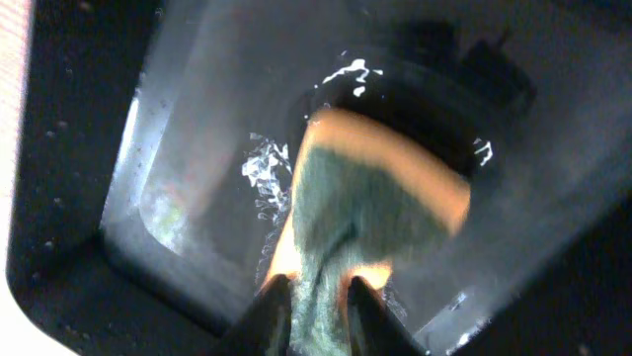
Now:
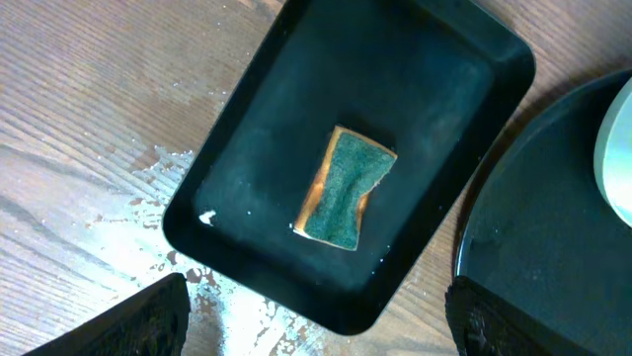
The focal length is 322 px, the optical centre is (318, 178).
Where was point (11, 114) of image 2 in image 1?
out of view
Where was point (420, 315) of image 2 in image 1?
out of view
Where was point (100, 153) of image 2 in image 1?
out of view
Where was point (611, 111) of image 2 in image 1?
out of view
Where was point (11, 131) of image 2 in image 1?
out of view
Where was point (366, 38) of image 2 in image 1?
out of view
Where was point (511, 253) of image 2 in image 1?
out of view
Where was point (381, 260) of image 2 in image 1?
out of view
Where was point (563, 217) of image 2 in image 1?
out of view
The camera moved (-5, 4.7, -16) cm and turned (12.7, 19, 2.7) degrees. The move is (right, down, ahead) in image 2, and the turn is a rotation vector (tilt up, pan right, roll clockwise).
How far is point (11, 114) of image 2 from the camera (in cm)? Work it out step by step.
In image 1: out of view, so can't triangulate
Estimated depth ≈ 25.1 cm
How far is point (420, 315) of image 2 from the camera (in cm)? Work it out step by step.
In image 1: out of view, so can't triangulate
Estimated depth ≈ 31.0 cm
